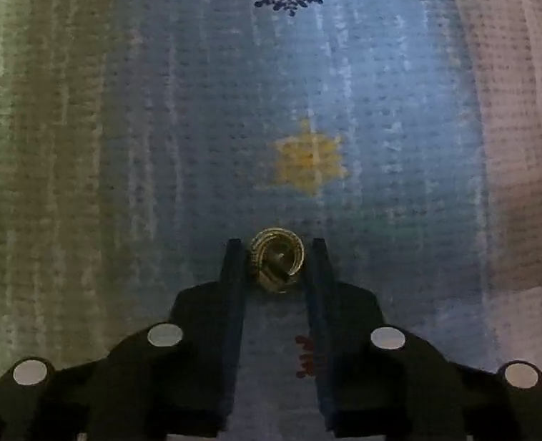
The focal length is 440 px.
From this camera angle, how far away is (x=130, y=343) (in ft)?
0.262

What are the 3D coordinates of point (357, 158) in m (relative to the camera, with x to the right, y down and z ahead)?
(0.026, -0.018, 0.128)

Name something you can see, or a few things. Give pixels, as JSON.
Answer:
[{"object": "small gold ring", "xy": [277, 262]}]

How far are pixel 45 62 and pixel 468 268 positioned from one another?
14.9 centimetres

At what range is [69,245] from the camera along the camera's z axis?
0.382 ft

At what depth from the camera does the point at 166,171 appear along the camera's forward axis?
4.81 inches

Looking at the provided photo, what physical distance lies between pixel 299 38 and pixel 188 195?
0.195ft

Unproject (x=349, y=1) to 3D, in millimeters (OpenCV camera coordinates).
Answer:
(26, -71, 131)

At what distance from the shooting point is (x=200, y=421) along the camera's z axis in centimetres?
7.1

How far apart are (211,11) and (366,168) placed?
0.228ft

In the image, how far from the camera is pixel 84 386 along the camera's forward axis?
74mm

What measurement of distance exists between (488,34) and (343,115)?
6.5cm

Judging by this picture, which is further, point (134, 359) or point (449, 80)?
point (449, 80)

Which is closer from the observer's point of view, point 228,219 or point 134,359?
point 134,359

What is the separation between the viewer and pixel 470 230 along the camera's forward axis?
0.131 metres

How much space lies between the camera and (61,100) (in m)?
0.119

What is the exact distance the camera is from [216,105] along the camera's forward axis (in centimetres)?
12.6

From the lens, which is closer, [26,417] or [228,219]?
[26,417]
